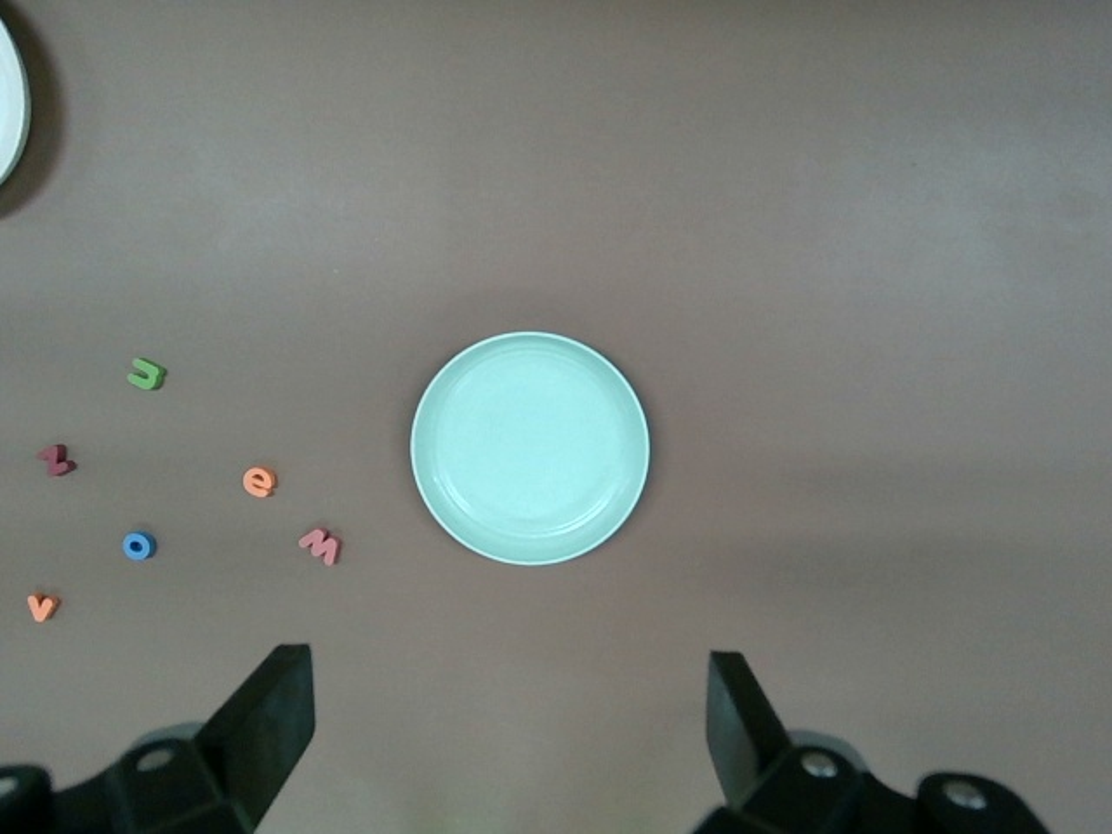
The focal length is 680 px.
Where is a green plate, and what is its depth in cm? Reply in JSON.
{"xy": [530, 447], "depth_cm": 58.0}
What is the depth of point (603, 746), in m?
0.632
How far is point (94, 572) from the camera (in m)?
0.618
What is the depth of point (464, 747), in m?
0.637
